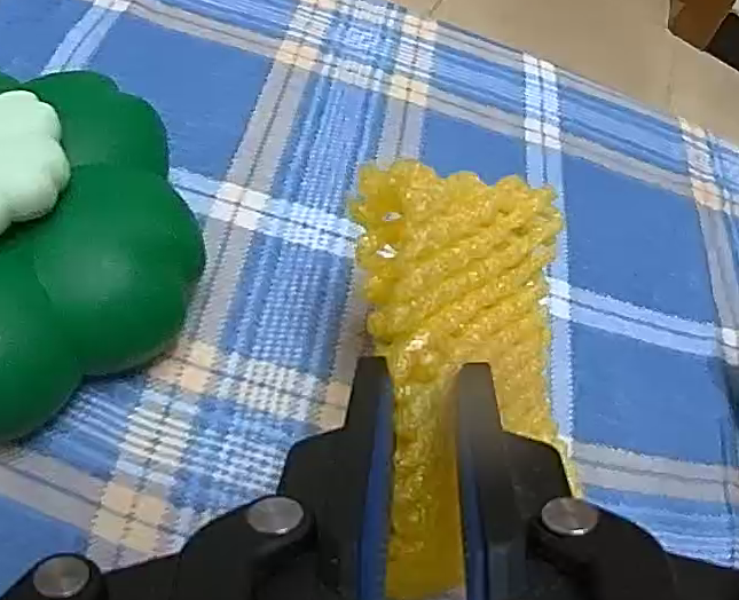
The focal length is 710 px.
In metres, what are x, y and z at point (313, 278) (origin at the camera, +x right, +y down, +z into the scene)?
(-0.014, -0.005, 0.172)

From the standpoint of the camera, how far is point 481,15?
1272 millimetres

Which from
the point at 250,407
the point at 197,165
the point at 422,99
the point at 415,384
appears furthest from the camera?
the point at 422,99

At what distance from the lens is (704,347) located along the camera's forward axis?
0.191 metres

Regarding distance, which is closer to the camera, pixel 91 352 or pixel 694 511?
pixel 91 352

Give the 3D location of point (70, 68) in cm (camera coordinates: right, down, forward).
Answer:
(-9.1, -6.6, 18.8)

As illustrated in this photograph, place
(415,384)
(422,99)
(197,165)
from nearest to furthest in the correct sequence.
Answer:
1. (415,384)
2. (197,165)
3. (422,99)

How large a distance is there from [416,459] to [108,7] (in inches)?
6.99

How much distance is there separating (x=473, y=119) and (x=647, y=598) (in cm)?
18.1

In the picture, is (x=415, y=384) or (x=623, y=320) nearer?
(x=415, y=384)

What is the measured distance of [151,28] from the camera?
20.6 centimetres

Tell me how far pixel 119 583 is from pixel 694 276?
0.629ft

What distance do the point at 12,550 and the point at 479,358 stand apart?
9.8cm

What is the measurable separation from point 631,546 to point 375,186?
94mm

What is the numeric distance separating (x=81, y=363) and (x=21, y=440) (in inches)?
0.86

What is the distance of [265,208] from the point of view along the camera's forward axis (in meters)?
0.180

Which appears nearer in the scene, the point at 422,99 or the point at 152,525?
the point at 152,525

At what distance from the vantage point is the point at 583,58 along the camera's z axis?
1.285 m

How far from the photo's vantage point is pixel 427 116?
0.215 metres

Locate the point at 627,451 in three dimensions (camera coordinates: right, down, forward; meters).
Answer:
(0.063, 0.039, 0.166)

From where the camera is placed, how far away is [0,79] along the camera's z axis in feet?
0.490

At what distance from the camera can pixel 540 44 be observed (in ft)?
4.179

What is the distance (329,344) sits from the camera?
163 mm
